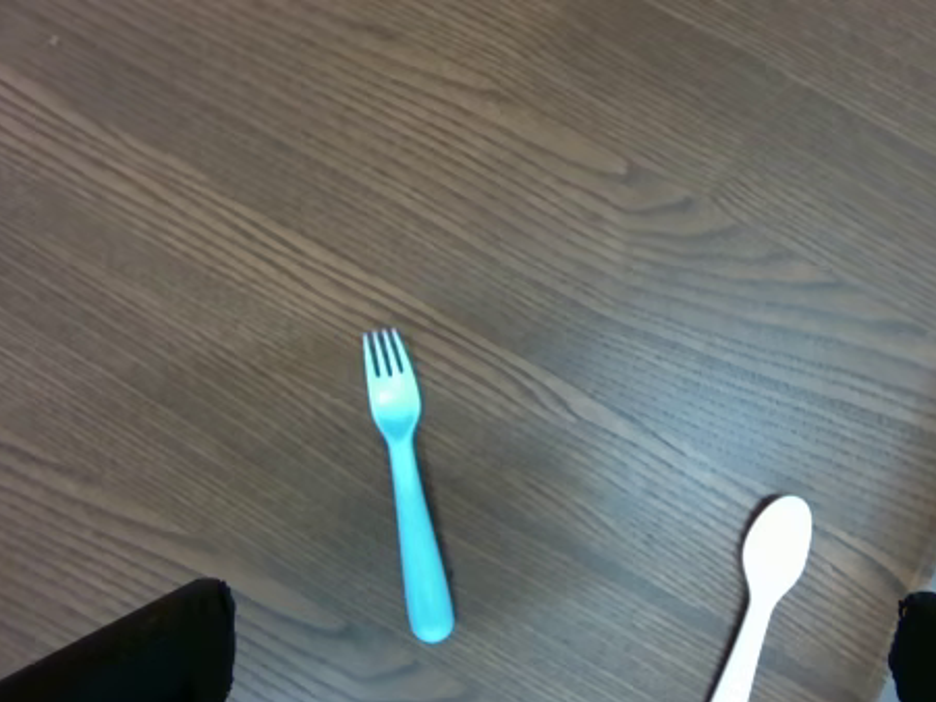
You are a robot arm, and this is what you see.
Tell me how much farther the gripper must advance to line up with the blue fork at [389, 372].
A. 239 millimeters
B. 116 millimeters
A.

I'd like the distance from the camera to the spoon.
A. 2838 millimeters
B. 698 millimeters
C. 346 millimeters
D. 1408 millimeters
C.

sideways move needed to align with the blue fork?
A. right by 92 millimeters
B. left by 92 millimeters
B.

Give the lateral move that would center the gripper on the spoon.
A. left by 107 millimeters
B. right by 107 millimeters
B.

